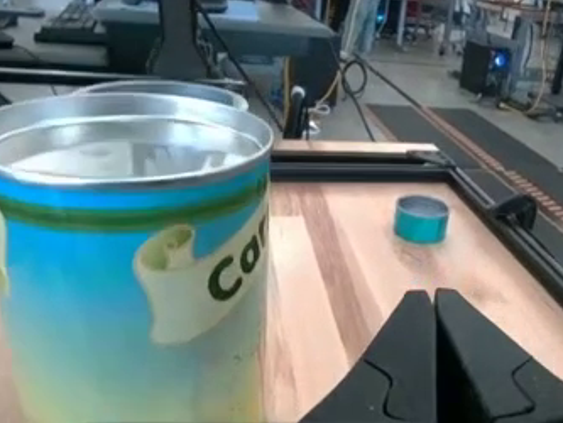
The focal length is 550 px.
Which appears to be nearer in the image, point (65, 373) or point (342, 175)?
point (65, 373)

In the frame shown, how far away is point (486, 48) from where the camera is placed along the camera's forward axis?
191.17 inches

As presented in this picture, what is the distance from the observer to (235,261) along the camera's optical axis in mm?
133

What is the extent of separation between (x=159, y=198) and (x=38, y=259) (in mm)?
28

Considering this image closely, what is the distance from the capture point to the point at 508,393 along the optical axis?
0.060 meters

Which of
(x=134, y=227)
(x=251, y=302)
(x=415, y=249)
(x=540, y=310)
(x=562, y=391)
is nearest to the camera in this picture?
(x=562, y=391)

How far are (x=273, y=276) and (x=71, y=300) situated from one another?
1.390 feet

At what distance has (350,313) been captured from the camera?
0.491 m

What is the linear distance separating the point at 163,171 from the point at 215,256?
0.024m

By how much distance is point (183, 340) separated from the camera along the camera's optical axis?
0.431 ft

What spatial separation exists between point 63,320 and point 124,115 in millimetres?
58

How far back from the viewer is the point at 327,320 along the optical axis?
481mm

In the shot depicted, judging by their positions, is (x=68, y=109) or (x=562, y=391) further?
(x=68, y=109)

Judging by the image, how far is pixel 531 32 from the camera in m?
4.721

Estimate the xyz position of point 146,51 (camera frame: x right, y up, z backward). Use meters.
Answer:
(-0.270, 0.326, -1.180)

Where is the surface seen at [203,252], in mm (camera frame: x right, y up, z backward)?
(-17, -9, -126)

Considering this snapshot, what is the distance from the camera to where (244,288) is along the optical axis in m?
0.138

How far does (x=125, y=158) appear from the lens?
13.7 cm

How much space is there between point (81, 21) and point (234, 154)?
4.480 feet

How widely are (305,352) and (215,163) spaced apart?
1.075 ft

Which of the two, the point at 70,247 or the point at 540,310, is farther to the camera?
the point at 540,310

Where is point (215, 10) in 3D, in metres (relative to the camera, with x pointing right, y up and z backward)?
(-0.157, 0.495, -1.403)

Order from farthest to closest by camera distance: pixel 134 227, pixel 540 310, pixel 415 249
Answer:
1. pixel 415 249
2. pixel 540 310
3. pixel 134 227
